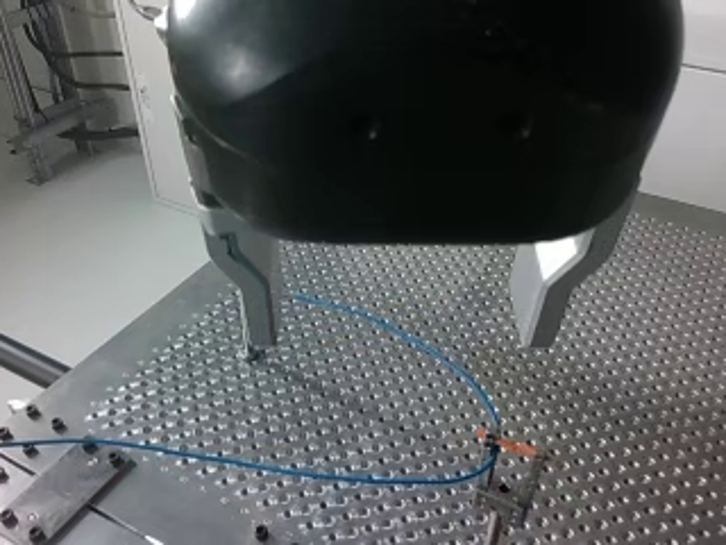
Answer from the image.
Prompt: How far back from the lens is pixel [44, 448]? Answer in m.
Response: 0.568

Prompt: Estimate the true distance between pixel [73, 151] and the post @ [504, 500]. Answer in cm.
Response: 239.0

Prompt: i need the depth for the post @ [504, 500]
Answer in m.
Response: 0.408

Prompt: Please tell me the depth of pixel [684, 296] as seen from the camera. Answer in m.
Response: 0.759

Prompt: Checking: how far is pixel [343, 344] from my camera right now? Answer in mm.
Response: 682

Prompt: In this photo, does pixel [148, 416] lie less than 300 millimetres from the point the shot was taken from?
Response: no

